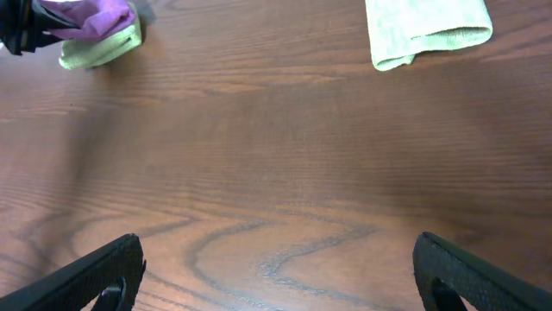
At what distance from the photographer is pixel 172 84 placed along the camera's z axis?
45.6 cm

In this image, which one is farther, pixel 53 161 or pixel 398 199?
pixel 53 161

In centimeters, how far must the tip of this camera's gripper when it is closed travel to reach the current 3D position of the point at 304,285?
18.9

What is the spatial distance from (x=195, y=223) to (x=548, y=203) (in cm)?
33.3

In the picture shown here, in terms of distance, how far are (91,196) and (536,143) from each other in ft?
1.744

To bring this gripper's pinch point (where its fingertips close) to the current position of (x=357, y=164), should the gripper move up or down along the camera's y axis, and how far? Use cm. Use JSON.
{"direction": "up", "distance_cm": 2.4}

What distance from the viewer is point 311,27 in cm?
39.8

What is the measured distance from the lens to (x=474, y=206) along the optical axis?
23.8 cm

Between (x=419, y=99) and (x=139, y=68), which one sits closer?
(x=419, y=99)

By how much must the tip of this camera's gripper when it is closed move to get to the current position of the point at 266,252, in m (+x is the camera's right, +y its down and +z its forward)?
(-0.006, 0.065, 0.190)

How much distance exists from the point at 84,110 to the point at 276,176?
0.422 meters

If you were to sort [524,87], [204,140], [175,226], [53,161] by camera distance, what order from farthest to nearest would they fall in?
[53,161] → [204,140] → [175,226] → [524,87]

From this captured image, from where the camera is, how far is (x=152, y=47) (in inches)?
20.62

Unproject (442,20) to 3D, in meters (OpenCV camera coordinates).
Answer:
(0.178, -0.141, 0.293)

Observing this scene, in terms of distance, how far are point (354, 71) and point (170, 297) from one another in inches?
13.14

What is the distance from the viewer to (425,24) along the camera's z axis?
29.9 centimetres

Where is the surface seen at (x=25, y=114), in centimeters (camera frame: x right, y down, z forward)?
(-53.0, -8.5, 59.2)

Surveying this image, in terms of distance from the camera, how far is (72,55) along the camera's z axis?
0.518m

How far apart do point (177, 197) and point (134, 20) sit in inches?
15.09

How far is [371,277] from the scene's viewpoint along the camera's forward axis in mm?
243

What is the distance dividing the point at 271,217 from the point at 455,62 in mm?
260

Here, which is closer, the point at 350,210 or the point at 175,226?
the point at 350,210

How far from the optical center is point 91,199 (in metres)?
0.409

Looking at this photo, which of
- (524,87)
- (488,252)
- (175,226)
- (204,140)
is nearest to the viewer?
(488,252)

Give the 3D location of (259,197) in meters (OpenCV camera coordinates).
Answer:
(-0.016, 0.048, 0.315)

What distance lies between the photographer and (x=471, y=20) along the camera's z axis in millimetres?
284

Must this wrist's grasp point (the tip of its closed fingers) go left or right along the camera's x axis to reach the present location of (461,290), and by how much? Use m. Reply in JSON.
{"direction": "right", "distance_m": 0.047}
